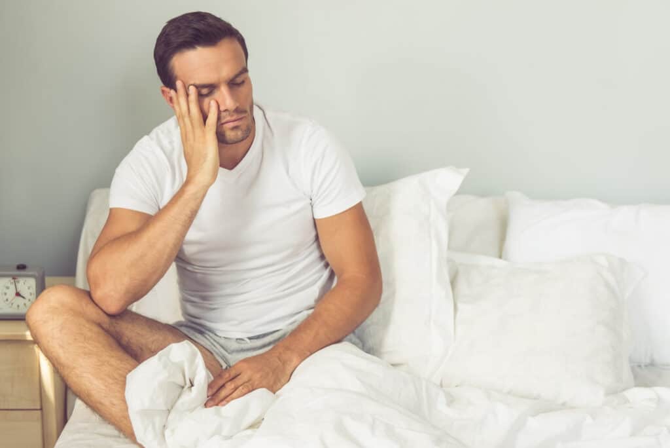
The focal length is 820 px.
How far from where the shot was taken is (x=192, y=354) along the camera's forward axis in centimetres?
152

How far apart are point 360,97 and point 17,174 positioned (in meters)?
1.00

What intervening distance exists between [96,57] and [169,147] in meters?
0.56

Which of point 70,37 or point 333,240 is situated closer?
point 333,240

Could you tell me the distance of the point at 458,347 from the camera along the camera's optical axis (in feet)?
6.03

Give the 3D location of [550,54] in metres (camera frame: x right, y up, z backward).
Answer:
(0.59, 0.47, -2.27)

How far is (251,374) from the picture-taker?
5.32 ft

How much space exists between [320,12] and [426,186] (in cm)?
62

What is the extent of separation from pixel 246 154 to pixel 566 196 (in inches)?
38.5

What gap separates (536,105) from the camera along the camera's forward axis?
90.4 inches

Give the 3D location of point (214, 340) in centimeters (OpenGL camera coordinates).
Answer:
(-28, -27, -190)

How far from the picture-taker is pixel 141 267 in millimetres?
1725

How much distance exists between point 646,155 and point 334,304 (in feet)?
3.50

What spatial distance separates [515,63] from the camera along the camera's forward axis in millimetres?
2277

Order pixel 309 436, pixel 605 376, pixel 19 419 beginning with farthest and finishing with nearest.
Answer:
1. pixel 19 419
2. pixel 605 376
3. pixel 309 436

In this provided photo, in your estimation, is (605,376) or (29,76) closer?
(605,376)

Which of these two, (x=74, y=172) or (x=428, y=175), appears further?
(x=74, y=172)

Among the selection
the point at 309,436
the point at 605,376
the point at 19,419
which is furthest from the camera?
the point at 19,419

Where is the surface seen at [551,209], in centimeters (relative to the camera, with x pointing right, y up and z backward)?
(56, 4, -212)

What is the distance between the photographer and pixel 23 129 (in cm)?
232

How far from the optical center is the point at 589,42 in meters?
2.25

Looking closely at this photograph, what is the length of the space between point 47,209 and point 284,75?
0.79 metres

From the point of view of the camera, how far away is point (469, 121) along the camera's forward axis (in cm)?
232
